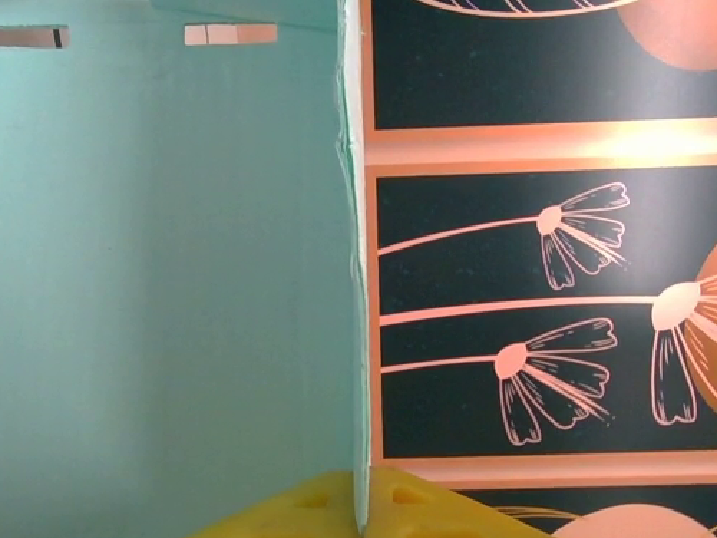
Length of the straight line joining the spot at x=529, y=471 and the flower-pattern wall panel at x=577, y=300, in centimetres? ~20.3 centimetres.
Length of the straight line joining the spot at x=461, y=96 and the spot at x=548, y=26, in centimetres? ~9.4 centimetres.
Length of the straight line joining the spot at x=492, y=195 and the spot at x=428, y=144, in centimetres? ~7.9 centimetres.
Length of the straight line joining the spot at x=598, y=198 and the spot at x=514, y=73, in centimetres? ~14.3 centimetres.
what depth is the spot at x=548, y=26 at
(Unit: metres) ~0.504 metres.
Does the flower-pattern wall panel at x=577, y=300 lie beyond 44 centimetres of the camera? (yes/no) Yes.
